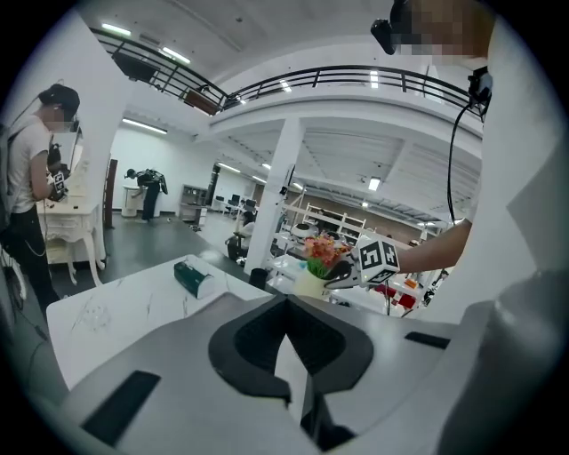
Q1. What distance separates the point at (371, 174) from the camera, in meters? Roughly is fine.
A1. around 2.88 m

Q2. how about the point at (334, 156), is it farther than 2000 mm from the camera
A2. yes

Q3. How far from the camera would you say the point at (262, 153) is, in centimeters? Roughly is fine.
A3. around 384 cm

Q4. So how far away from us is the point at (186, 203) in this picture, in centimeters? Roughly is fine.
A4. around 371 cm

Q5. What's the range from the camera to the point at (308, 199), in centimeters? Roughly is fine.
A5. around 579 cm

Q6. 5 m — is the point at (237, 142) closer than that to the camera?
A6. yes

